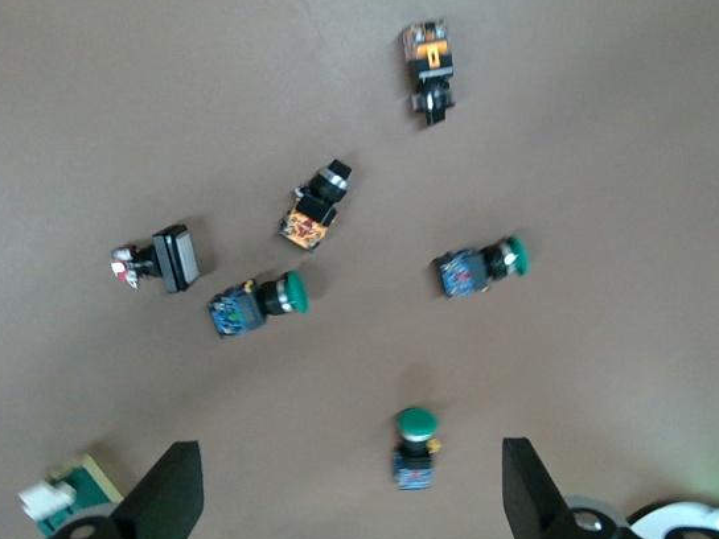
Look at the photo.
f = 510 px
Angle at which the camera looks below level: 72°
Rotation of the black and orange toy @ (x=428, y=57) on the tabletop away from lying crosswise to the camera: 79°
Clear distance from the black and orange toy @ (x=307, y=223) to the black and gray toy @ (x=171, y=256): 3 inches
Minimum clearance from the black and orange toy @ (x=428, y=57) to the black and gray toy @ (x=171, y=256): 8 inches
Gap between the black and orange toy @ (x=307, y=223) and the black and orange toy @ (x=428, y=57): 3 inches
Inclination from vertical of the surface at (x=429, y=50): 86°
